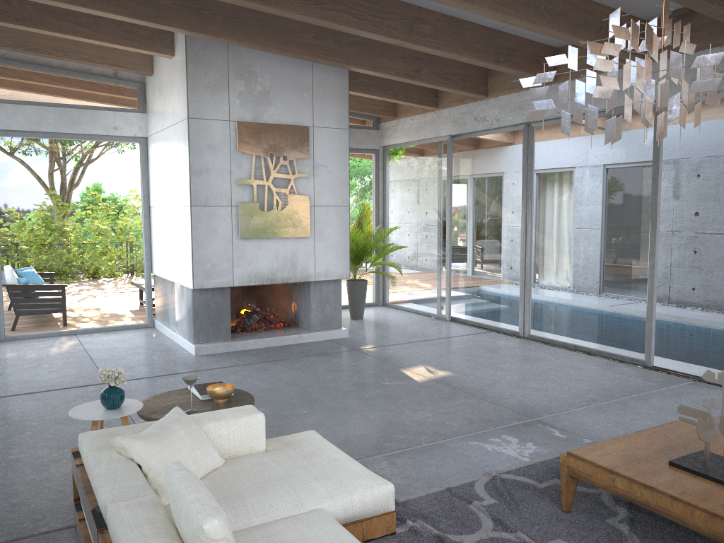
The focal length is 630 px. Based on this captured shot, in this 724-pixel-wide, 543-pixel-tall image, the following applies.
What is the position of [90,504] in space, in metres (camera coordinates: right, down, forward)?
(-1.16, 0.99, 2.66)

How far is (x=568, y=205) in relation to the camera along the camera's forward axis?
7.42 m

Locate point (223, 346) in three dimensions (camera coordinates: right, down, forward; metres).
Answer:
(-1.63, 0.87, 7.35)

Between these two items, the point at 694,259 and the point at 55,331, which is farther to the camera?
the point at 694,259

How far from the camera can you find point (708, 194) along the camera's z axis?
1016cm

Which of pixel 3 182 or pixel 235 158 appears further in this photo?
pixel 3 182

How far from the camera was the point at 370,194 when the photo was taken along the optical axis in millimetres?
10700

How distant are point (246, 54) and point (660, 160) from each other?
466 cm

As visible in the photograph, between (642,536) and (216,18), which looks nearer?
(642,536)

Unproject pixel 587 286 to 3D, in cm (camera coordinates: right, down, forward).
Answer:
(260, 18, 725)

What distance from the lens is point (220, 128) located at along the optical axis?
713 cm

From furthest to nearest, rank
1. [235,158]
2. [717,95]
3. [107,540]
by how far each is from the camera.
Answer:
[235,158]
[717,95]
[107,540]

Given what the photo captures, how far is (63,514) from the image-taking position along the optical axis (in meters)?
3.45

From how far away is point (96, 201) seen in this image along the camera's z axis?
8516 millimetres

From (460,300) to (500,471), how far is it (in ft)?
17.7

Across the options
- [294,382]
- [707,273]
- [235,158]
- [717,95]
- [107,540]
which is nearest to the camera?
[107,540]

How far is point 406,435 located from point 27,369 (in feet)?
14.2

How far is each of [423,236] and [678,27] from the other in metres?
7.39

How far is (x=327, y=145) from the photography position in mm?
7828

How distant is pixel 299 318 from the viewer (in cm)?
837

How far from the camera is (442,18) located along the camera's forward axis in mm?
6387

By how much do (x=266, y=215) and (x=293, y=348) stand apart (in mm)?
1619

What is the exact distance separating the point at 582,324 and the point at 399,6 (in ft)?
13.4
